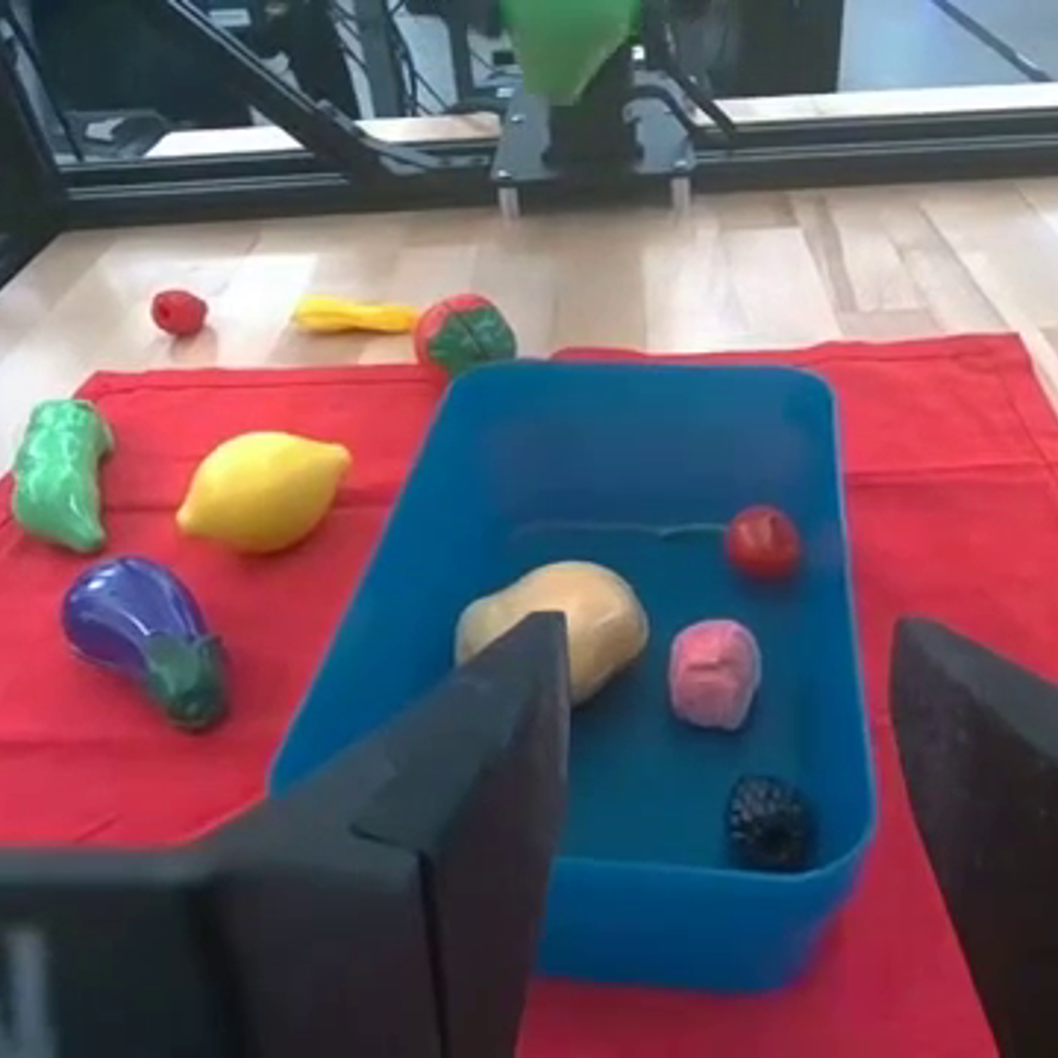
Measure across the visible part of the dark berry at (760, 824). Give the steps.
Real size ≈ 2.1 cm
Edge pixels: (727, 824), (809, 824)
Apparent size = 809 − 727 = 82 px
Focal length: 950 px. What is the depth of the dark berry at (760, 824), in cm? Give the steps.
Depth = focal length × real size ÷ apparent size = 950 × 2.1 ÷ 82 = 24.3 cm
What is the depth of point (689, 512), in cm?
34.9
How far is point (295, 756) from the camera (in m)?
0.205
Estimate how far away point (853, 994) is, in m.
0.222
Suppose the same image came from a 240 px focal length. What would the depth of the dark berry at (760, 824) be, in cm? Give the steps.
Depth = focal length × real size ÷ apparent size = 240 × 2.1 ÷ 82 = 6.1 cm
